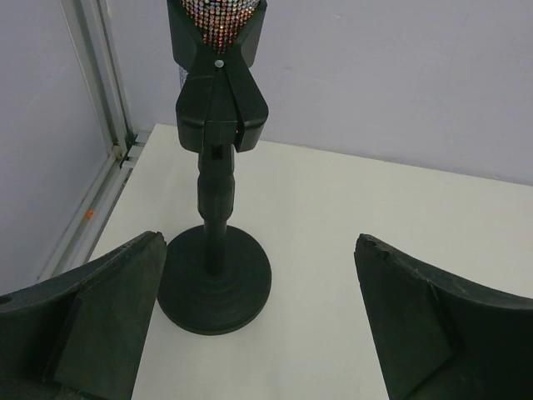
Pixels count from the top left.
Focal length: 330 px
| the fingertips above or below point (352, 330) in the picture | above |
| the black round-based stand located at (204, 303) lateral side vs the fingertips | left |
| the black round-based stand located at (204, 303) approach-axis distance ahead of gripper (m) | 0.033 |
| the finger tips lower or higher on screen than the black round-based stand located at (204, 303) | higher |
